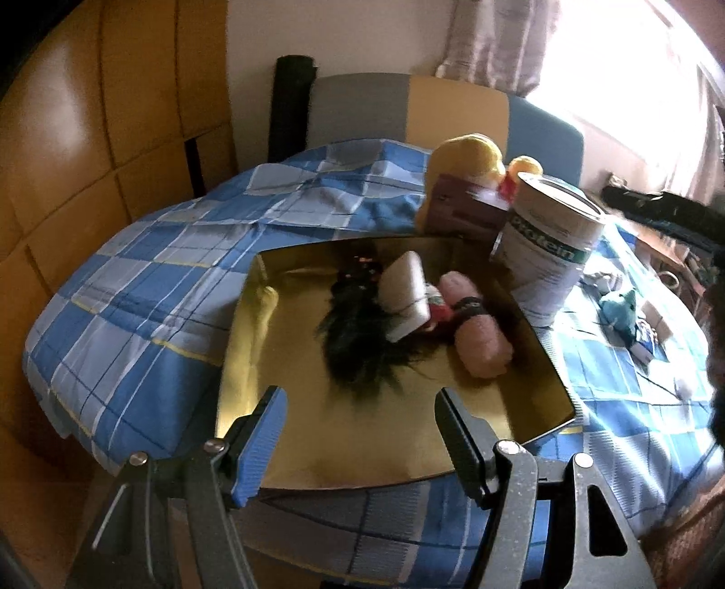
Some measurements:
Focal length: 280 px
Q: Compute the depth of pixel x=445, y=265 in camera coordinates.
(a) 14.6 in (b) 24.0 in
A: a
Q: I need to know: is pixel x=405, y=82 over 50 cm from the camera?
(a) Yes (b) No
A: a
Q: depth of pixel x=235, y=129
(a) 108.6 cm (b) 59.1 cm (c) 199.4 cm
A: a
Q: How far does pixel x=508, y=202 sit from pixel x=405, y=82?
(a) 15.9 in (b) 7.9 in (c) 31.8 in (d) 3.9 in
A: c
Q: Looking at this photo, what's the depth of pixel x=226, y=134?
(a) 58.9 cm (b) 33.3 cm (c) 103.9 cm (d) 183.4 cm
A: c
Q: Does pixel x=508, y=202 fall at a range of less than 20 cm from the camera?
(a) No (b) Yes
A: a
